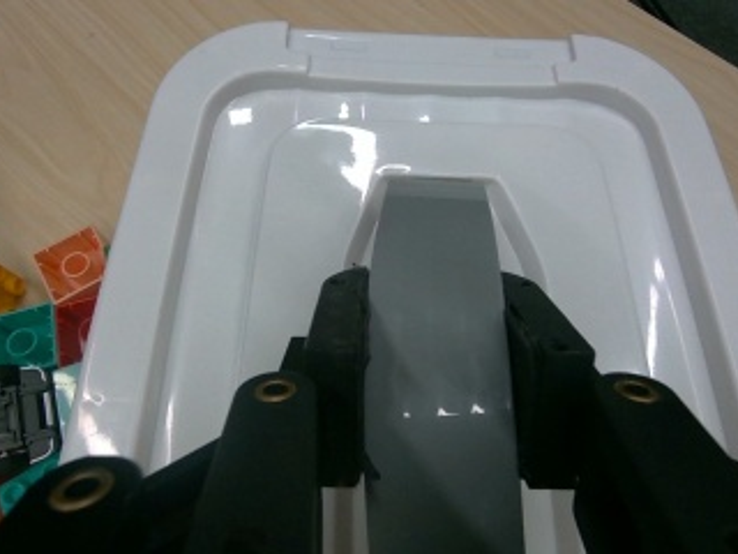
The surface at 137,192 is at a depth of 15.4 cm.
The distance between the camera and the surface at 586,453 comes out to 7.2 cm.
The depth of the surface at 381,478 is 7.7 cm.
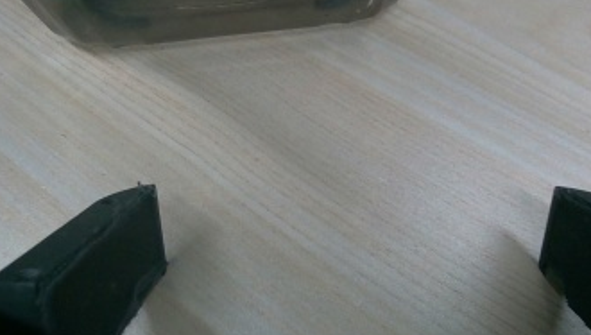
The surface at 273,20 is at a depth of 13.5 cm.
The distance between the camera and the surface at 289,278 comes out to 9.7 cm.
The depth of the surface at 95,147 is 11.7 cm.
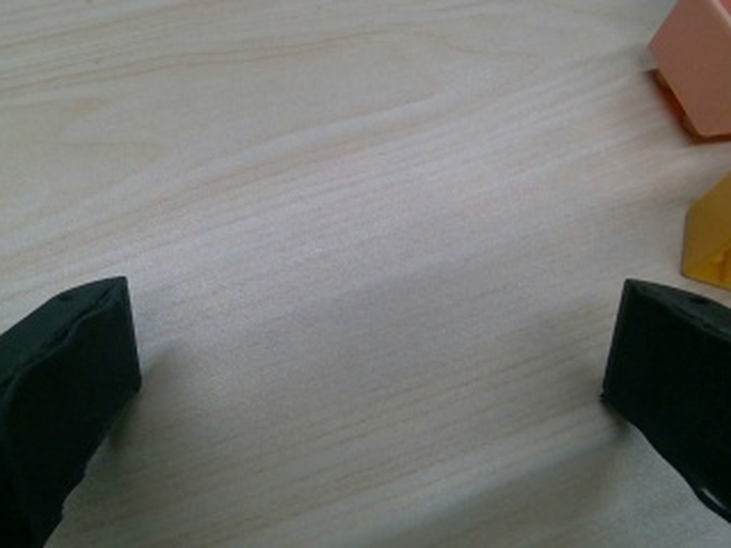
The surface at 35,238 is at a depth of 10.7 cm.
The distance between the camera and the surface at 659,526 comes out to 9.0 cm.
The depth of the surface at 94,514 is 8.4 cm.
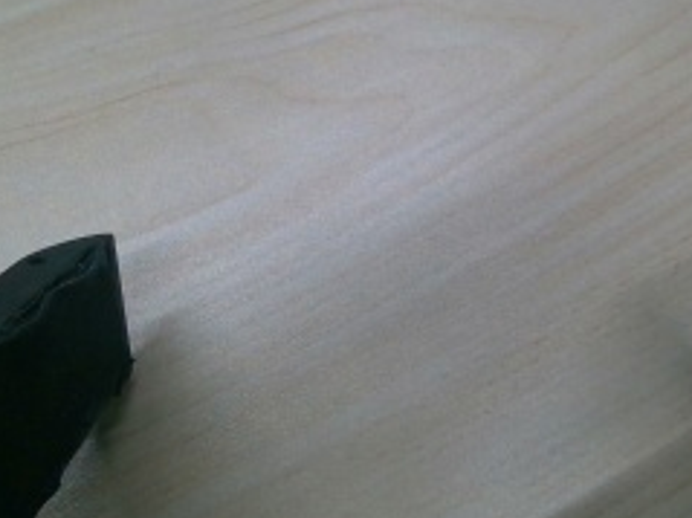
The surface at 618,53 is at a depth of 12.1 cm.
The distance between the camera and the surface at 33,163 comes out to 11.5 cm.
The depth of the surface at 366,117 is 11.7 cm.
